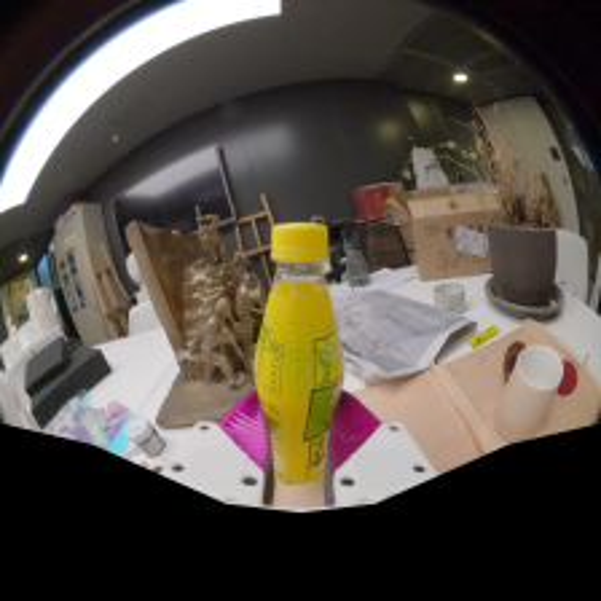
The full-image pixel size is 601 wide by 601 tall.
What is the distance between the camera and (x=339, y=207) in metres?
2.255

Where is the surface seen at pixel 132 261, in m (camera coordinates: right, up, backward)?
(-1.708, 0.388, -1.907)

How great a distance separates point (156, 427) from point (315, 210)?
227.1cm

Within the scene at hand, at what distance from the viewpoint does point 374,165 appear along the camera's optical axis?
2129mm

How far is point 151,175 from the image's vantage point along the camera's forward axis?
76.03 inches

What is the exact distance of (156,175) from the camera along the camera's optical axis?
6.365 feet

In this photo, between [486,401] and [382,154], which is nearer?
[486,401]

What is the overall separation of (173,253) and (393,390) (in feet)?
1.842

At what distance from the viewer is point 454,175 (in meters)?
2.180

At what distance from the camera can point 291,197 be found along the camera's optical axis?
220.5 cm

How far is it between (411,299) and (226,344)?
47.5 cm

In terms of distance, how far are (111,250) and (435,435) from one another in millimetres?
3371

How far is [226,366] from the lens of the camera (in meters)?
0.388

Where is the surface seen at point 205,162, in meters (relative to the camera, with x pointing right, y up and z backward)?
(-0.981, 1.409, -1.957)

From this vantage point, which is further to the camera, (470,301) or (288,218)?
(288,218)

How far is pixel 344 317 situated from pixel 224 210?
6.521 ft

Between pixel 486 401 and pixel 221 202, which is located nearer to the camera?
pixel 486 401

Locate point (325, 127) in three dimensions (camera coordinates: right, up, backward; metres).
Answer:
(0.267, 1.835, -1.990)

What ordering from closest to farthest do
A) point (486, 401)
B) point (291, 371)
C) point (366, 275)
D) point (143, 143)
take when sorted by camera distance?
1. point (291, 371)
2. point (486, 401)
3. point (366, 275)
4. point (143, 143)

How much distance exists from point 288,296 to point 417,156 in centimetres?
236.9

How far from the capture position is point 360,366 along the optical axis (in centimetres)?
38.4

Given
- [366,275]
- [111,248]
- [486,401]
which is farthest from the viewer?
[111,248]

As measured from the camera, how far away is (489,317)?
403mm
